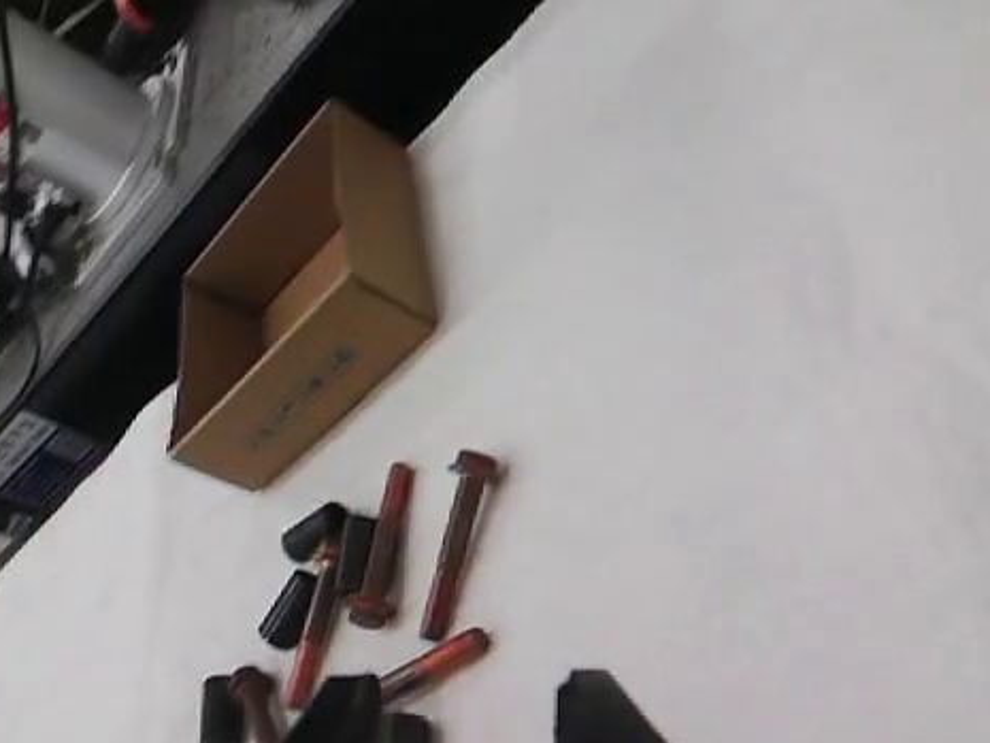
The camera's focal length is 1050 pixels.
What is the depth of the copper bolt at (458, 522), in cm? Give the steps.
Real size ≈ 6.9 cm
Endpoints: (421, 638), (481, 453)
Size in pixels = √((481 - 421)² + (638 - 453)²) = 194 px
Distance from the camera = focal length × real size / size in pixels = 1050 × 6.9 / 194 = 37.3 cm
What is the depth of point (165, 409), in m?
0.70
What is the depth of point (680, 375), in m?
0.33
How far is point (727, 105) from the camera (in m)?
0.36
